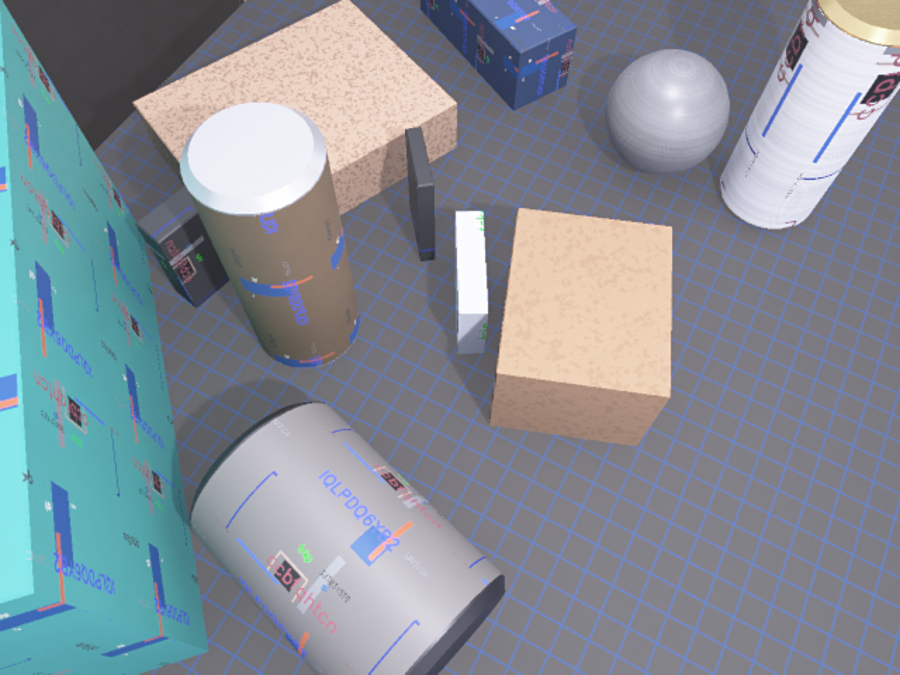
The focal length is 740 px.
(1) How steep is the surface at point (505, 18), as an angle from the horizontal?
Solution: 0°.
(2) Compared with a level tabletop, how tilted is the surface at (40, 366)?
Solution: 90°.
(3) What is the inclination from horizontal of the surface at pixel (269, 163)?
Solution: 0°.
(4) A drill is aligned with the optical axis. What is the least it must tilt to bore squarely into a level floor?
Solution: 28°.
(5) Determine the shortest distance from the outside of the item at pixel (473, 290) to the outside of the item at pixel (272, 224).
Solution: 5.0 centimetres.
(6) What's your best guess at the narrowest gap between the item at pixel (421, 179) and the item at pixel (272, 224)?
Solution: 4.3 centimetres.
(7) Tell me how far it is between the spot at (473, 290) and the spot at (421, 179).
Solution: 5.8 centimetres.
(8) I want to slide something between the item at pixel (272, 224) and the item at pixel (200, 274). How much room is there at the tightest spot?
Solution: 2.5 centimetres.
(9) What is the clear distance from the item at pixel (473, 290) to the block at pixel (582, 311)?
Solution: 0.7 centimetres.
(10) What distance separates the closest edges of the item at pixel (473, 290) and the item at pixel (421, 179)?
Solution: 1.0 centimetres.
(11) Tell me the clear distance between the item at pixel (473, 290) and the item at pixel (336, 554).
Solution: 7.2 centimetres.
